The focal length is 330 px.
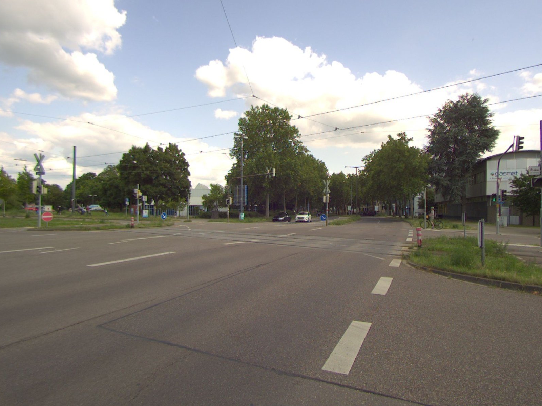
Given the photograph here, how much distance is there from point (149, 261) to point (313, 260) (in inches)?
167

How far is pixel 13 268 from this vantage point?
754 centimetres

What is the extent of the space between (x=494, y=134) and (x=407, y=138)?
12.1 metres

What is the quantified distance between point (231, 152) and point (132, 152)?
53.9 feet

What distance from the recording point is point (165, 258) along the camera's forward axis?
9216 millimetres

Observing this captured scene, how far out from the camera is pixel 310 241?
14122 mm

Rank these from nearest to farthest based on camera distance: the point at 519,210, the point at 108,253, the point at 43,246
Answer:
1. the point at 108,253
2. the point at 43,246
3. the point at 519,210

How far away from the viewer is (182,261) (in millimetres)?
8547

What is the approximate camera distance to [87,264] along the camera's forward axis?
8.09 m

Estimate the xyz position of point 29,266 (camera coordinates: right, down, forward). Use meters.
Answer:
(-5.60, 1.42, 7.89)

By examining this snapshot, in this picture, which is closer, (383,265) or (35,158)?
(383,265)

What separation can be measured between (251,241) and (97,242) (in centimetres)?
584

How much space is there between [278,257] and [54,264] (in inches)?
217

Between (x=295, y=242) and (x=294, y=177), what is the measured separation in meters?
41.5

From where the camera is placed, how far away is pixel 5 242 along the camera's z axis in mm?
13134

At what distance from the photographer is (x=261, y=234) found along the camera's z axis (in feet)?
57.9

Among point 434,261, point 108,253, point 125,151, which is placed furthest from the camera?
point 125,151

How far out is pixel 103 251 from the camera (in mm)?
10415

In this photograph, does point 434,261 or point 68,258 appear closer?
point 434,261

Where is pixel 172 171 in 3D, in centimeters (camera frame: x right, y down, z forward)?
(-1677, -514, 5730)

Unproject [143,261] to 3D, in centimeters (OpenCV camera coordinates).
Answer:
(-330, 146, 876)

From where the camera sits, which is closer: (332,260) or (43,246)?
(332,260)

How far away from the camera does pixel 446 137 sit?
4675cm
